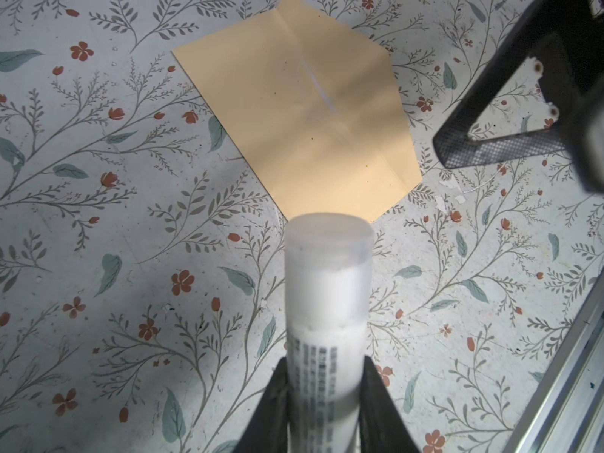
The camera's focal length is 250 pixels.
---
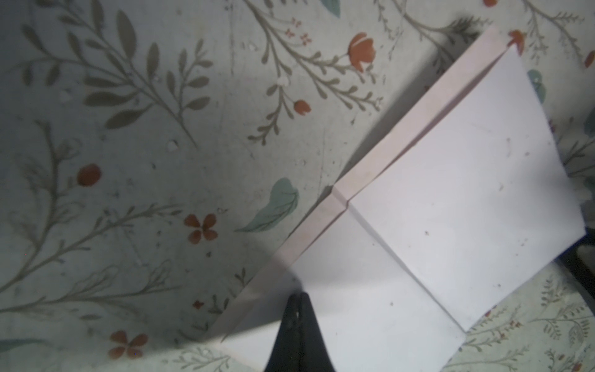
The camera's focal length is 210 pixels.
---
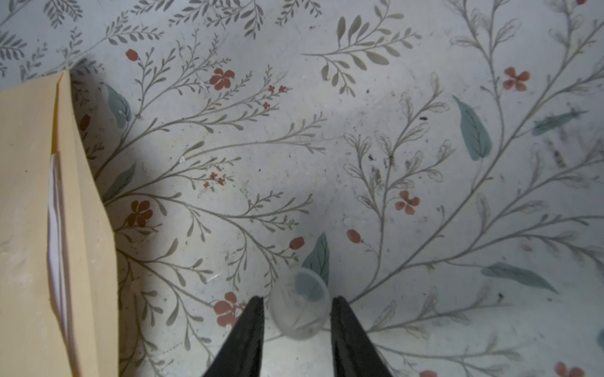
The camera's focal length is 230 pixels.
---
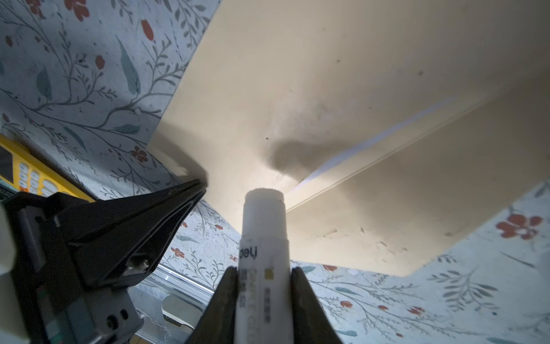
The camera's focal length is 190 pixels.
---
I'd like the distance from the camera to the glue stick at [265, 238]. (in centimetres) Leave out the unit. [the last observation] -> 8.7
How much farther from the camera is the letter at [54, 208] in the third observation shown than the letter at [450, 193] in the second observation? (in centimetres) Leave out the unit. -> 4.0
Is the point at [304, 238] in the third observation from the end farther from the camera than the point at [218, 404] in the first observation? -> no
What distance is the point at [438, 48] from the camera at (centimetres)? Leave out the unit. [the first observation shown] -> 27.9
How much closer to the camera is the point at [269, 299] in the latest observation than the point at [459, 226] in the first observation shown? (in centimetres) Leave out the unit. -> 16.0
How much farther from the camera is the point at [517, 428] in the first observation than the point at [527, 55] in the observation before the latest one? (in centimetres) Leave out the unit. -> 7.6
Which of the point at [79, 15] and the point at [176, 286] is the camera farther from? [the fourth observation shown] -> point at [176, 286]
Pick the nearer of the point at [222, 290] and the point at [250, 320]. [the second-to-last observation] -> point at [250, 320]
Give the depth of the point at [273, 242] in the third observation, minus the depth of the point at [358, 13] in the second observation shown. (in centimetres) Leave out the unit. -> 5.0
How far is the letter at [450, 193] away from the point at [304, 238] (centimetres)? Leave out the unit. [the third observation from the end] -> 7.2
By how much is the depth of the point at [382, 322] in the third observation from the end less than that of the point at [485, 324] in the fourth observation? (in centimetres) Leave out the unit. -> 4.2
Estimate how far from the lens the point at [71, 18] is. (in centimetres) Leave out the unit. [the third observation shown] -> 14.9
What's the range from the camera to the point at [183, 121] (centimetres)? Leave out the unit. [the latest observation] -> 13.4
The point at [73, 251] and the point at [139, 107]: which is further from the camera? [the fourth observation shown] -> point at [139, 107]
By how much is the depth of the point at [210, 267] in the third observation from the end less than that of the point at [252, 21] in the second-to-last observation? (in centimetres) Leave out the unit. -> 5.5
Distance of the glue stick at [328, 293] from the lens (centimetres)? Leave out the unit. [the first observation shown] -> 6.2
